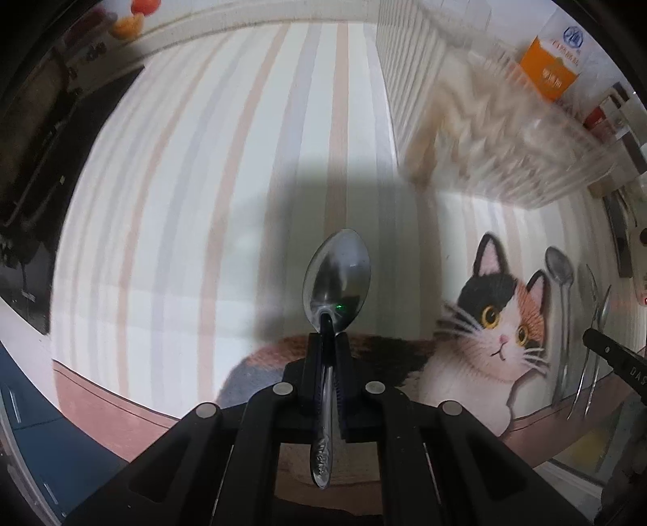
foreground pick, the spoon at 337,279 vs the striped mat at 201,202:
the spoon
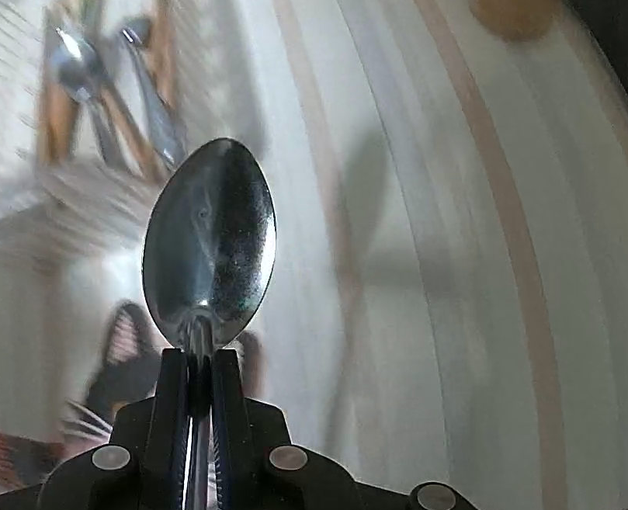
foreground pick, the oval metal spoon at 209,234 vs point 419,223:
the oval metal spoon at 209,234
